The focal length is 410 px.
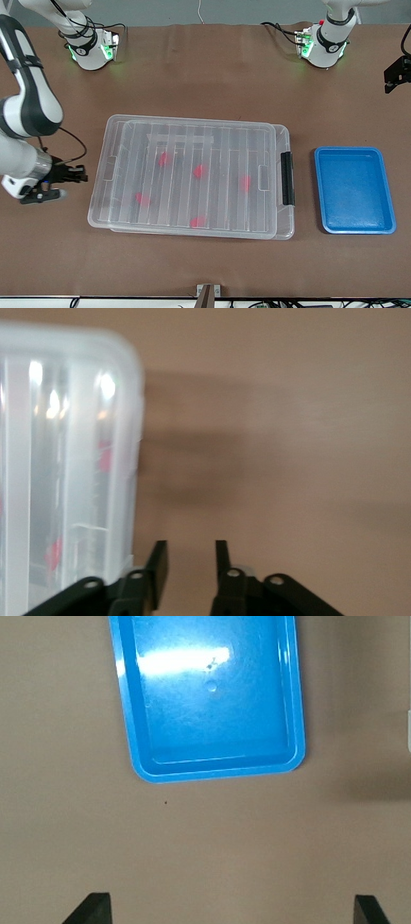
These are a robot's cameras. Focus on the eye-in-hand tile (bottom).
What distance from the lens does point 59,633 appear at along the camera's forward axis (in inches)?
25.70

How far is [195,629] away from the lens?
61.2cm

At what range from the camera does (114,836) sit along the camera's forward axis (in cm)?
70.9

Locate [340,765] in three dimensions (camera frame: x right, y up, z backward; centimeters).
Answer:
(20.8, 0.7, -61.4)

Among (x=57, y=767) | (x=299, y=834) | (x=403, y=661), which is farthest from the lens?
(x=57, y=767)

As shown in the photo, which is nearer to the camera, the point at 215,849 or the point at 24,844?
the point at 215,849

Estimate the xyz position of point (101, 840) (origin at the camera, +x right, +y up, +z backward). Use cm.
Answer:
(-17.1, -11.8, -71.6)

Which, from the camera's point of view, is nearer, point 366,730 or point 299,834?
point 366,730

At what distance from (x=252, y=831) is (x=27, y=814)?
378 mm

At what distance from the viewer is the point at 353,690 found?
0.587 m

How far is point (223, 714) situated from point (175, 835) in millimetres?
215

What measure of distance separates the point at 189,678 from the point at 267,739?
15.0cm

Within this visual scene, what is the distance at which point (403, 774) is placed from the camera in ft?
1.966

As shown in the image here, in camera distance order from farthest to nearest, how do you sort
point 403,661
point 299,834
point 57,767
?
point 57,767 → point 299,834 → point 403,661

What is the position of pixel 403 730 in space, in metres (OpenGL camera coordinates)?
(0.297, 0.058, -0.586)

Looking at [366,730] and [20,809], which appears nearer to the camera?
[366,730]

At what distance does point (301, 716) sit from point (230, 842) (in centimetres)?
23.7

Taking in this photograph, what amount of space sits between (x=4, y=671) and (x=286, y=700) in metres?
0.443

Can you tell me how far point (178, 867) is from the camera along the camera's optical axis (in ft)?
2.297

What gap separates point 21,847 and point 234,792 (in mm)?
380

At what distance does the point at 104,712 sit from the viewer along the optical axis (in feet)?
2.186

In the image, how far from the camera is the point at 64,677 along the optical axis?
0.666 meters

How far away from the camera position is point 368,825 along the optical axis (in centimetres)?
62.6
